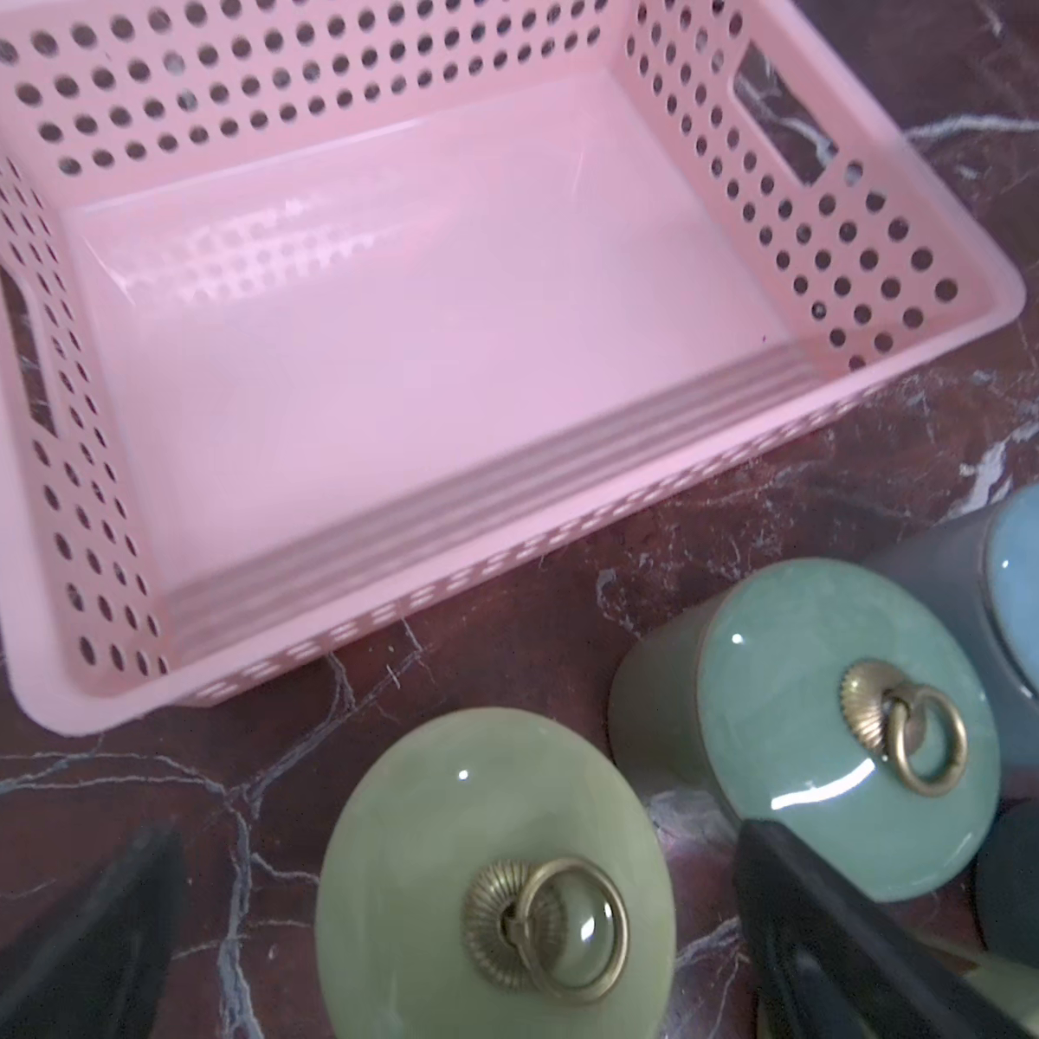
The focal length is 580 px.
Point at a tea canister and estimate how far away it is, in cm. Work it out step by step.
Pixel: (496, 889)
Edge pixels: (322, 873), (667, 873)
Apparent size = 667 − 322 = 345 px
Real size ≈ 7.0 cm
Depth = focal length × real size / apparent size = 580 × 7.0 / 345 = 11.8 cm
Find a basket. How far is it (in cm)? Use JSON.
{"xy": [386, 283], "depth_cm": 28.4}
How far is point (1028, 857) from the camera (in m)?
0.207
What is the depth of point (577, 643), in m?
0.238
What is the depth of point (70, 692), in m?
0.140
